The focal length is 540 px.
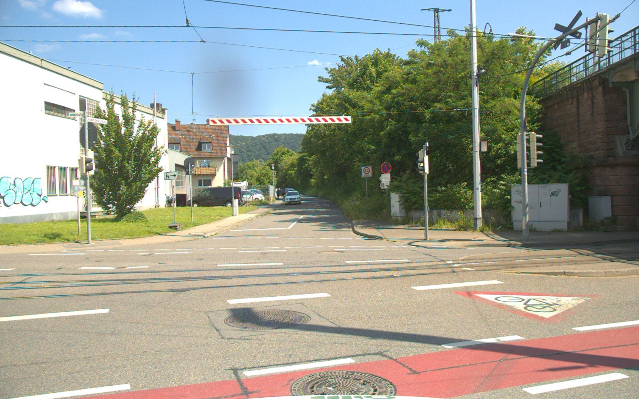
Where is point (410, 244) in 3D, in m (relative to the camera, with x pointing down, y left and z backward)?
(1.57, -2.95, -18.53)

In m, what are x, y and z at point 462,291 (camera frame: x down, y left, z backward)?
(1.37, -2.07, -8.11)

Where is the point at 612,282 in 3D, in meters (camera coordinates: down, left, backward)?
(1.34, -4.69, -8.76)

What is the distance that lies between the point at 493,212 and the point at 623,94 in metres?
6.54

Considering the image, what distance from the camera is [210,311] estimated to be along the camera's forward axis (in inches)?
276

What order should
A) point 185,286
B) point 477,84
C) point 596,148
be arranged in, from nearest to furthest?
point 185,286 → point 596,148 → point 477,84

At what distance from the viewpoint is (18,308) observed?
7.30m

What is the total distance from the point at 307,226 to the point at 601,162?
12915 millimetres

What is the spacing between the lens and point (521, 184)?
69.1 ft

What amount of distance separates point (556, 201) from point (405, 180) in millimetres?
9779

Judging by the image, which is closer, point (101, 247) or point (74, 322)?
point (74, 322)

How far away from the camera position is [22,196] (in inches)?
1056

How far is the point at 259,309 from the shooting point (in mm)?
7133

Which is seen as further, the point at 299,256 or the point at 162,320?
the point at 299,256

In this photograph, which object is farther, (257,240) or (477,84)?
(477,84)

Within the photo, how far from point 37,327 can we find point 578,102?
22.5 meters

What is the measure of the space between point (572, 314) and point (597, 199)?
52.4 feet

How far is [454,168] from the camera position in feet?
80.8

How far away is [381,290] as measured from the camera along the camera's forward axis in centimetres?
825

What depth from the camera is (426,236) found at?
64.8 feet

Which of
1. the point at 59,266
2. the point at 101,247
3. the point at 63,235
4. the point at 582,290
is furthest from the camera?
the point at 63,235

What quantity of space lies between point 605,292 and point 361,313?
3.95 m

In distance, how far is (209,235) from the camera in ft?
72.7
